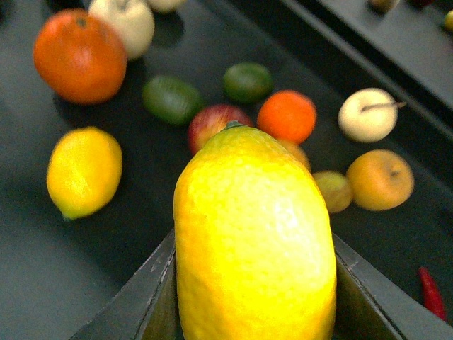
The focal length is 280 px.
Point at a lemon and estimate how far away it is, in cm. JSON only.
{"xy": [255, 240], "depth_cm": 6.8}
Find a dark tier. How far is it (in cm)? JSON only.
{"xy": [42, 284], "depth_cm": 24.9}
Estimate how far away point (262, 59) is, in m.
0.514
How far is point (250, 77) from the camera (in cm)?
40.7
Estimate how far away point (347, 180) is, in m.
0.388
